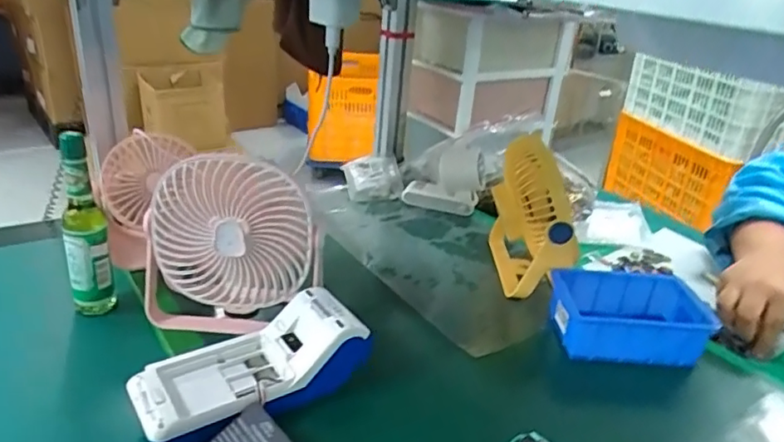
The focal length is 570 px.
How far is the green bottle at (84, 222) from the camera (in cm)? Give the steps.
Endpoints: (72, 131), (95, 315)
Real size ≈ 18.4 cm
Size in the image = √((95 - 72)² + (315 - 131)²) = 185 px
Distance = focal length · real size / size in the image = 570 · 18.4 / 185 = 56.7 cm
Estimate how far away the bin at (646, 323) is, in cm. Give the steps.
Endpoints: (551, 312), (721, 324)
Real size ≈ 17.8 cm
Size in the image = √((721 - 551)² + (324 - 312)²) = 170 px
Distance = focal length · real size / size in the image = 570 · 17.8 / 170 = 59.7 cm
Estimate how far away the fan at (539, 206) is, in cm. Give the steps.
Endpoints: (508, 145), (544, 276)
Real size ≈ 16.1 cm
Size in the image = √((544 - 508)² + (276 - 145)²) = 136 px
Distance = focal length · real size / size in the image = 570 · 16.1 / 136 = 67.5 cm
